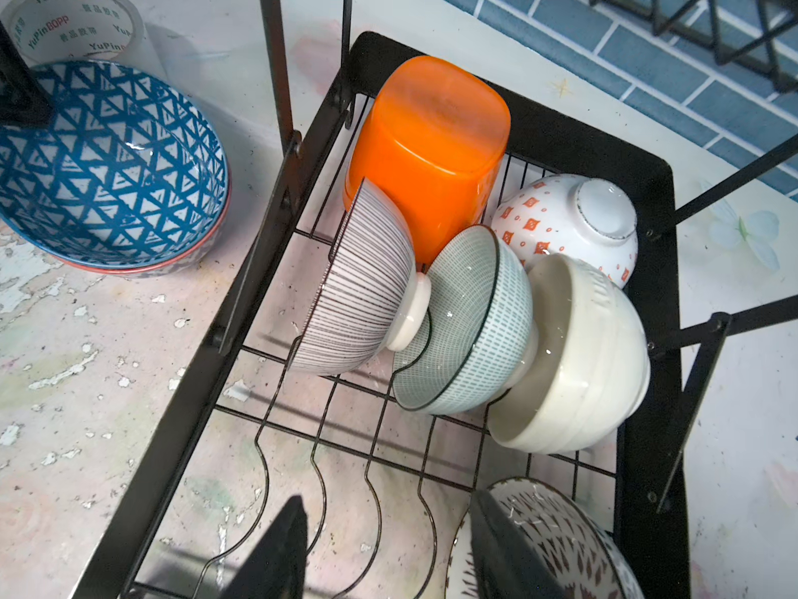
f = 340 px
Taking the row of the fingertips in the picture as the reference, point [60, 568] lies below it.
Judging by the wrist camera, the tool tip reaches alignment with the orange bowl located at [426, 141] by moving up.
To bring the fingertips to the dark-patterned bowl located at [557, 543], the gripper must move 10.2 centimeters to the right, 11.2 centimeters down and 5.8 centimeters forward.
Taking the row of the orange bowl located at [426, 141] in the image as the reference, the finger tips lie below it.
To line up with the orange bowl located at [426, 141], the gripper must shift right.
